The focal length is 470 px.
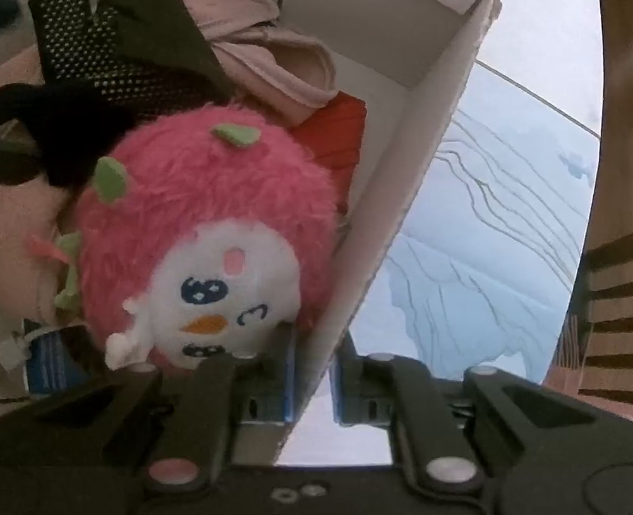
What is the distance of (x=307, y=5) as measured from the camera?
9.74 inches

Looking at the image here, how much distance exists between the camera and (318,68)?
230mm

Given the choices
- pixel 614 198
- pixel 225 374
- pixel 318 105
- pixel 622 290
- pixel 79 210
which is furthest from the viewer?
pixel 614 198

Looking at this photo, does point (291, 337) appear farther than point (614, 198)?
No

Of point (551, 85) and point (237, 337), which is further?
point (551, 85)

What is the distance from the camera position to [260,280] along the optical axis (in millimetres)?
133

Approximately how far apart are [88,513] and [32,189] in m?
0.14

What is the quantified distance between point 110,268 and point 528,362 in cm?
23.8

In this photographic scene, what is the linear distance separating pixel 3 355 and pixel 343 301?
15.9cm

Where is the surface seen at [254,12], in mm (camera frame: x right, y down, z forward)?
(-33, -128, 220)

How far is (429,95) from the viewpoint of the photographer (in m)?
0.21

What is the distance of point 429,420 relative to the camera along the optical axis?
7.3 cm

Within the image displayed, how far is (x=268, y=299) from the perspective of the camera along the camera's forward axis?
137 mm

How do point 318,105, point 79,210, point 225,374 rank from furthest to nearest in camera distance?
1. point 318,105
2. point 79,210
3. point 225,374

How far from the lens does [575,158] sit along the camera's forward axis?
297mm

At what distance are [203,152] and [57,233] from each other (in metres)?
0.07

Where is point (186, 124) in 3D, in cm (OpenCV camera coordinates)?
(-4.1, -4.1, 13.8)

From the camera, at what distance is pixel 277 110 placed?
0.22m

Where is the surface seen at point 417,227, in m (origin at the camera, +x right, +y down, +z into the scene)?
(0.058, -0.017, 0.265)

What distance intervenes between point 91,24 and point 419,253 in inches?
8.07

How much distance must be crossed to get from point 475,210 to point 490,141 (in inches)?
2.04

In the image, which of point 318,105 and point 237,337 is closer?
point 237,337

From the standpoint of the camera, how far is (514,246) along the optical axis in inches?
10.77
